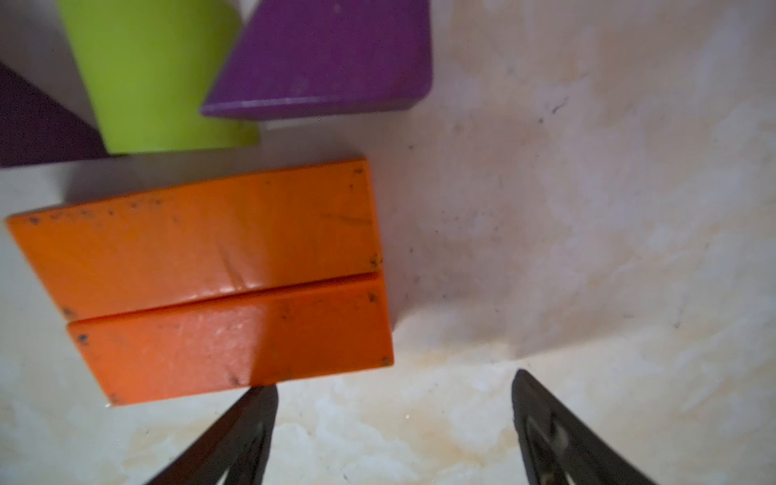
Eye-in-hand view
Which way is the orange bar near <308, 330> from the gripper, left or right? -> left
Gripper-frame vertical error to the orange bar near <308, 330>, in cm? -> up by 2.9 centimetres
